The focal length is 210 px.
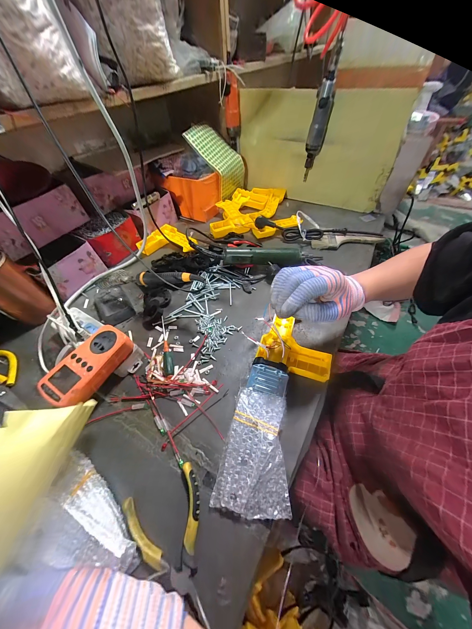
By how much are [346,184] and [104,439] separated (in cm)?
101.8

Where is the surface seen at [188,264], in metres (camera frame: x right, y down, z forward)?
(-0.117, -0.124, 0.522)

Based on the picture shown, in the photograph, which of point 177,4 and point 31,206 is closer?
point 31,206

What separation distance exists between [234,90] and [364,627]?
1.684 metres

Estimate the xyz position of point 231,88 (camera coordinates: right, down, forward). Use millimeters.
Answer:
(-13, -655, 606)

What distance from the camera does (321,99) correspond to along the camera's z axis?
517 millimetres

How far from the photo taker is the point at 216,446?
0.300 m

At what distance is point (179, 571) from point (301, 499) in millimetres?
217

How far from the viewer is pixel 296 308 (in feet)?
0.811

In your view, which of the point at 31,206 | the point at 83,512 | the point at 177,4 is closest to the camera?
the point at 83,512

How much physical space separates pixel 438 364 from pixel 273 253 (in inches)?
14.10

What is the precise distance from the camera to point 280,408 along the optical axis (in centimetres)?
29.9

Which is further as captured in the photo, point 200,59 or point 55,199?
point 200,59

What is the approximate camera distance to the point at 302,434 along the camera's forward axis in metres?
0.305

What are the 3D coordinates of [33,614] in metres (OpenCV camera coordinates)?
(-0.123, 0.181, 0.127)

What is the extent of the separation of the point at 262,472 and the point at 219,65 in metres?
0.928

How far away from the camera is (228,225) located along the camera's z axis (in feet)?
2.068

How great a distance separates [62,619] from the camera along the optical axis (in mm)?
127

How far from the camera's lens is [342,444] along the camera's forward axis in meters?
0.378

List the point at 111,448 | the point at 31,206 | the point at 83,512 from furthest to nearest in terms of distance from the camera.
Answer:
1. the point at 31,206
2. the point at 111,448
3. the point at 83,512

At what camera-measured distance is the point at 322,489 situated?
0.357 m

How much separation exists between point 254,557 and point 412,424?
9.32 inches

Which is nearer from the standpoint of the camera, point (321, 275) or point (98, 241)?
point (321, 275)
